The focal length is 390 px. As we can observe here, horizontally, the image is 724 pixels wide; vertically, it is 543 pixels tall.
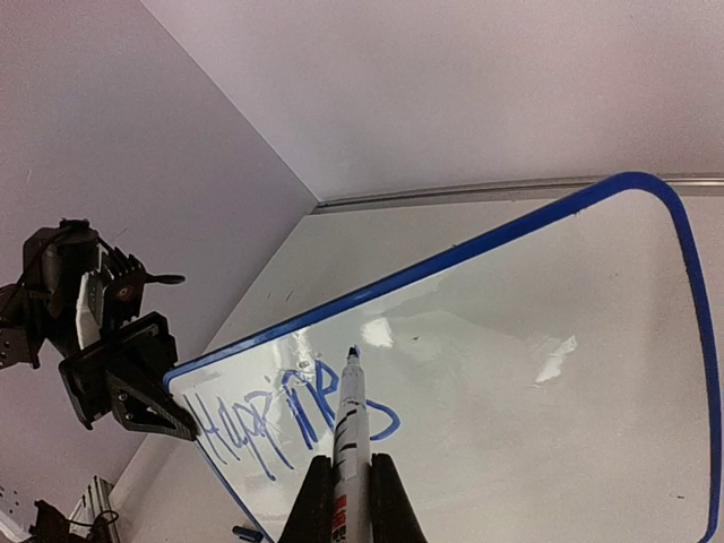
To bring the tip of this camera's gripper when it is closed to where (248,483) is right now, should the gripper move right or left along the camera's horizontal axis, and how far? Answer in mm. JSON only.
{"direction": "left", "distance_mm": 73}

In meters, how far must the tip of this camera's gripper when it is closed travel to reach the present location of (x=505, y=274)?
0.083

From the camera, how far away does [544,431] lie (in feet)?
0.477

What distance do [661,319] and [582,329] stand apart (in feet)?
0.110

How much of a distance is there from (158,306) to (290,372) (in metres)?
0.570

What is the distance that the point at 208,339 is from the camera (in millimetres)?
717

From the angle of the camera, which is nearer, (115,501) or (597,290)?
(597,290)

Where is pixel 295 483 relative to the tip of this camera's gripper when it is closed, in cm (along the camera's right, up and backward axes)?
(-3.7, -7.6, -11.7)

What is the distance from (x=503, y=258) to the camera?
5.16 inches

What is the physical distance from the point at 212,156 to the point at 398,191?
36.3 cm

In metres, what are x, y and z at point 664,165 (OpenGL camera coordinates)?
(0.348, 0.120, -0.328)

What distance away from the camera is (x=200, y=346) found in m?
0.710

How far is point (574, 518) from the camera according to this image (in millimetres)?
149

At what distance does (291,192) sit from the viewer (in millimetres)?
817

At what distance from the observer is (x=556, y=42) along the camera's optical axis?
0.309 m

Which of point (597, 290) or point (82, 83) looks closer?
point (597, 290)

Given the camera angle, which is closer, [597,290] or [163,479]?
[597,290]

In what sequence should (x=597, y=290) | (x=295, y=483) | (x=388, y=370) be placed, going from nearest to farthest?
(x=597, y=290) < (x=388, y=370) < (x=295, y=483)

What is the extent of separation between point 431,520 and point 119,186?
674mm

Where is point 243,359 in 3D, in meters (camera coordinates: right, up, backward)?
(-0.057, -0.045, -0.194)

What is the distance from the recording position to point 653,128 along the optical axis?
30.8 cm

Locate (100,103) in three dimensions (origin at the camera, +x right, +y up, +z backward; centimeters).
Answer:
(-44.7, 29.9, -54.3)

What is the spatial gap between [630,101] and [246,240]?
68.5 cm

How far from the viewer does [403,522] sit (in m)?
0.063

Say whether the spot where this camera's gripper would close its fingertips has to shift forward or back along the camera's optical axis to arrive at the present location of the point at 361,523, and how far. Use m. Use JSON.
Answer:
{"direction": "back", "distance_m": 0.026}

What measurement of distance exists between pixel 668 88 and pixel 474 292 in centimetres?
34.7

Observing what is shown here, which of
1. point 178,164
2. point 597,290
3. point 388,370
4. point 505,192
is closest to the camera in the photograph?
point 597,290
